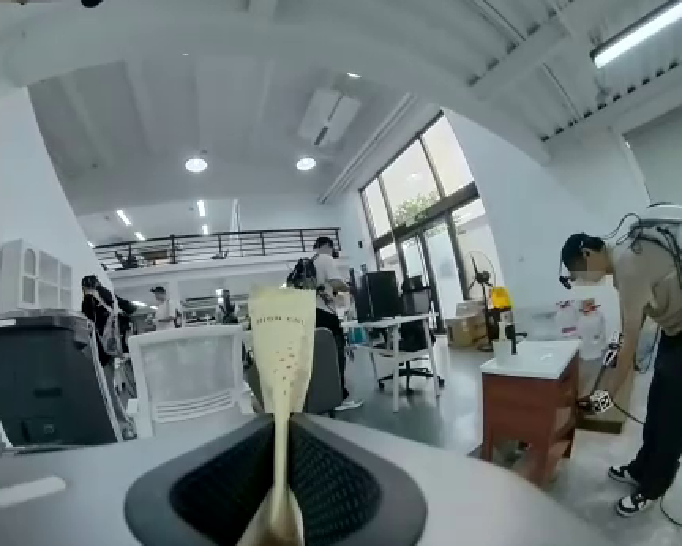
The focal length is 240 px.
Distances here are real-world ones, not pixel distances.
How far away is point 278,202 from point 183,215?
273.8cm

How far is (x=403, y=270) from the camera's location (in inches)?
221.39

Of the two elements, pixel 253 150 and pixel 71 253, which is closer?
pixel 71 253

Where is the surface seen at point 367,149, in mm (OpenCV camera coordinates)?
(684, -2886, 5399)

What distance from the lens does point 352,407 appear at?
1.977m

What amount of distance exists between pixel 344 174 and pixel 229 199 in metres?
3.219

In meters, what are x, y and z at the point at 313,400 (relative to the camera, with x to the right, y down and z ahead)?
(-0.105, 0.563, 0.960)

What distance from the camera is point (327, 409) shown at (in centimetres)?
100.5

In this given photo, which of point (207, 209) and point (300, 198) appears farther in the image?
point (300, 198)

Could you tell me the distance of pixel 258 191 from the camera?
6.283 meters

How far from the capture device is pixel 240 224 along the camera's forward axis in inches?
243.86

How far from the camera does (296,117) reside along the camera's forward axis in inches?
192.86

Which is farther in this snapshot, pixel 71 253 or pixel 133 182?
pixel 133 182

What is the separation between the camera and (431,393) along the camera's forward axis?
6.853 feet

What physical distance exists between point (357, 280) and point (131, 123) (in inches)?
225.98

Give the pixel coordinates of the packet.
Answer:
(281, 357)

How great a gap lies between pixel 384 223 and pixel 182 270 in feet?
17.405

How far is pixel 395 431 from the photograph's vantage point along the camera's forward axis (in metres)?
1.495
